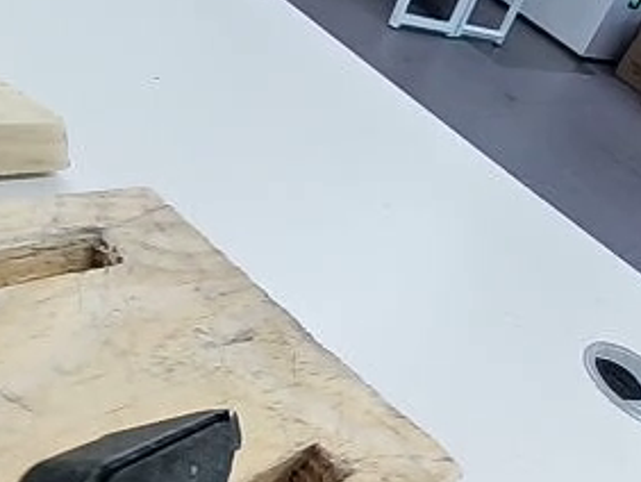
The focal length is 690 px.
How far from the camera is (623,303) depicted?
373 mm

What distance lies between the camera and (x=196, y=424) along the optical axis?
0.306 feet

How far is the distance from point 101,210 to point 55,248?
2.4 centimetres

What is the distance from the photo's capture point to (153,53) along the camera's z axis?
0.404 meters

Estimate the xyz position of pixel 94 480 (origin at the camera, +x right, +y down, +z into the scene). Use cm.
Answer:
(-2.2, 2.4, 7.1)

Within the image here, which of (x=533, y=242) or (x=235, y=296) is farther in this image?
(x=533, y=242)

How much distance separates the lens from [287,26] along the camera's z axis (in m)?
0.528

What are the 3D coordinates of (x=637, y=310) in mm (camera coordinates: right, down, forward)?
(181, 36, 373)

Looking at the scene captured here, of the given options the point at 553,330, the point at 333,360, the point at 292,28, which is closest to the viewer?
the point at 333,360

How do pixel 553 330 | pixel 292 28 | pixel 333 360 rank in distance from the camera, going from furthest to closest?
1. pixel 292 28
2. pixel 553 330
3. pixel 333 360

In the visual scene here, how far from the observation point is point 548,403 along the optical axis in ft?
0.879

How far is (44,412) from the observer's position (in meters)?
0.152

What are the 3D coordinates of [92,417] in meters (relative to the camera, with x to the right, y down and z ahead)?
(-0.048, 0.038, 0.154)

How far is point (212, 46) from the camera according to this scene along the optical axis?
0.443 m

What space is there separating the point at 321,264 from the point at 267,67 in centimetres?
18.9

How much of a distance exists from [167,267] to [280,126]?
0.195m

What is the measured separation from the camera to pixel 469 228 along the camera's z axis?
1.240 ft

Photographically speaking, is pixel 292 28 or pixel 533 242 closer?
pixel 533 242

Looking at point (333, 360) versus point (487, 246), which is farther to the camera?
point (487, 246)

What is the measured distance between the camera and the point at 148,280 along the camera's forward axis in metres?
0.201

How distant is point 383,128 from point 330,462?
11.92 inches

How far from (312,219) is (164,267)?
0.123 meters

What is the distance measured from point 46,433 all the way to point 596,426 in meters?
0.209
